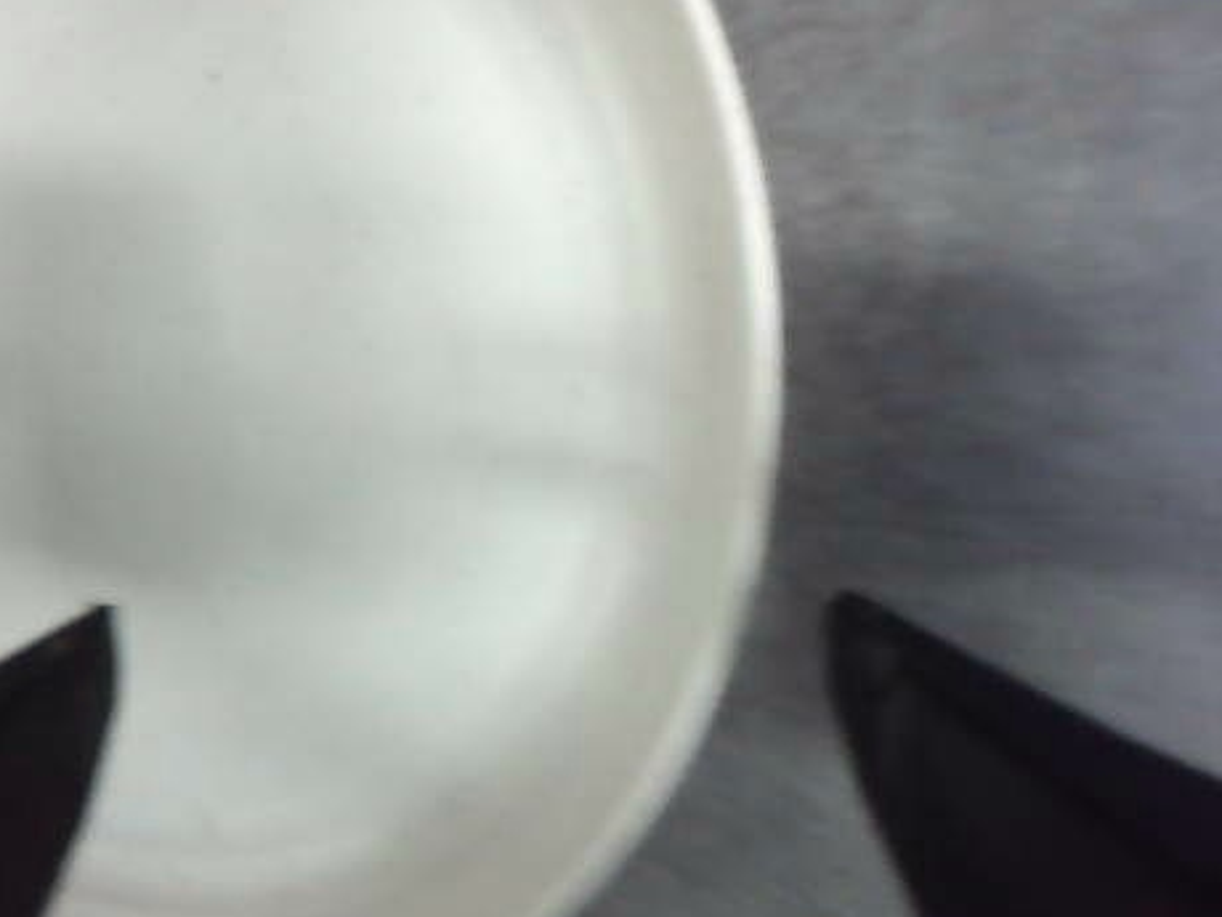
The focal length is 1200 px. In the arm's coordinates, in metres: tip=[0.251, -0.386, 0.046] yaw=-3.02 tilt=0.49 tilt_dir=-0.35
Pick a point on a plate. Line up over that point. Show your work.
Plate: at (187, 192)
Going straight down, the gripper lands at: (568, 573)
Error right in the image: about -0.055 m
Error up in the image: about 0.050 m
Image right, in the arm's axes = (cos(yaw), sin(yaw)) = (cos(-3.02), sin(-3.02)) = (-0.993, -0.121)
Image up, in the arm's axes = (-sin(yaw), cos(yaw)) = (0.121, -0.993)
Move = error right * image right + error up * image up = -0.055 * (-0.993, -0.121) + 0.050 * (0.121, -0.993) = (0.061, -0.043) m
Target = tip + move = (0.251, -0.386) + (0.061, -0.043) = (0.312, -0.429) m
Length of the move = sqrt(0.061^2 + (-0.043)^2) = 0.075 m
Lined up before the move (within 0.02 m)? 0.075 >= 0.02, so no
